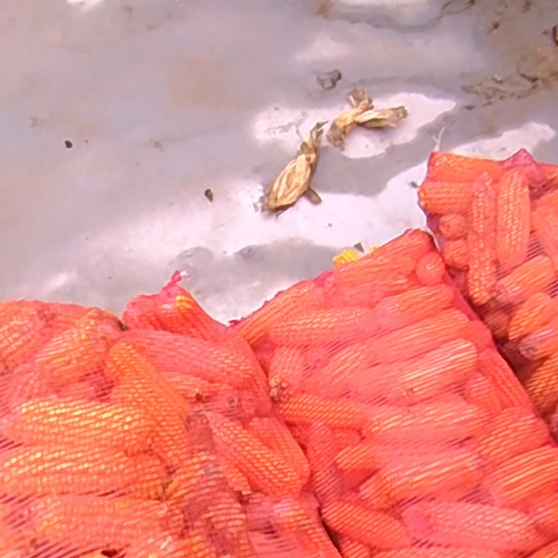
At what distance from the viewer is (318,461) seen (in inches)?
32.65

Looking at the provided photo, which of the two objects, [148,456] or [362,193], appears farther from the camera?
[362,193]

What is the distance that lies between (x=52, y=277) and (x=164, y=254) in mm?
295

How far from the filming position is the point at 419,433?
0.778 m

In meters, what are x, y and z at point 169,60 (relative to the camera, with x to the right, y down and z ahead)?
(-0.348, -0.695, 1.833)

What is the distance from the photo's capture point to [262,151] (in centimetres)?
168.7

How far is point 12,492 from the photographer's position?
0.504 m

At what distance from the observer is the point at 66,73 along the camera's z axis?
5.979 ft

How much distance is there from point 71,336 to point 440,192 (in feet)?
2.046

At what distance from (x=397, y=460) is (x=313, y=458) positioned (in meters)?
0.122

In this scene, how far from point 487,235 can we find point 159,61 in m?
1.319

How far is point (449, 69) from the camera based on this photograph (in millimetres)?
1774

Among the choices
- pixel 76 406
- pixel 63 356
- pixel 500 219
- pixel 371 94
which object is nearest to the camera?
pixel 76 406

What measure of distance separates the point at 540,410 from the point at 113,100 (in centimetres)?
148.4

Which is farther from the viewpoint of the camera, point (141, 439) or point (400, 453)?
point (400, 453)

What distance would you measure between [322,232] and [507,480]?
0.923 meters

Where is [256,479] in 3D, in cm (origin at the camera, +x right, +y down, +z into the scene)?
(-3.0, 26.3, 75.6)

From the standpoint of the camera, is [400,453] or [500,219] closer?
[400,453]

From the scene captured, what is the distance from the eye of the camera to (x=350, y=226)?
159.7cm

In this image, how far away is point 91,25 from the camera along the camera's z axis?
1.908m

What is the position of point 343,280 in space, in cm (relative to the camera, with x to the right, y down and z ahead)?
(10.3, 0.2, 92.7)

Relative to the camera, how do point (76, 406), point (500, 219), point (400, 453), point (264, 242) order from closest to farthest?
1. point (76, 406)
2. point (400, 453)
3. point (500, 219)
4. point (264, 242)

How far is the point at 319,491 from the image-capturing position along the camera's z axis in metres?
0.822
